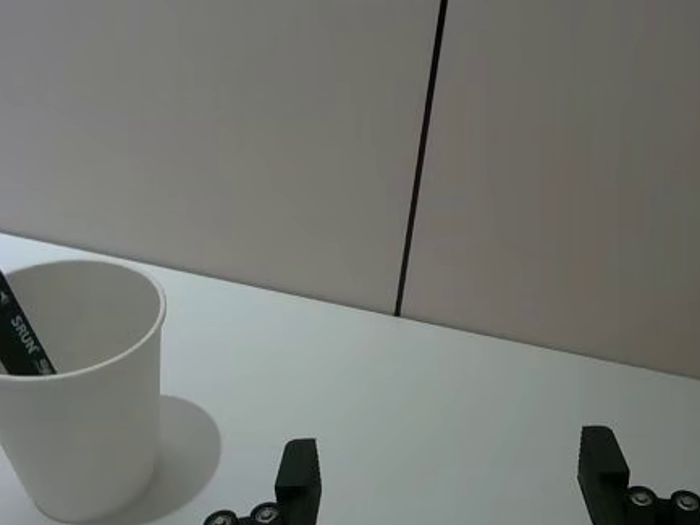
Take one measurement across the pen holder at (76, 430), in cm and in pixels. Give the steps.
Physical size ≈ 12.8 cm
Opposite edges: (22, 270), (148, 481)
Apparent size = sqrt((148 - 22)^2 + (481 - 270)^2) = 246 px
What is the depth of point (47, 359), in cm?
30.4
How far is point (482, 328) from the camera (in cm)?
50.1
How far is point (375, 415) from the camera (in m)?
0.419
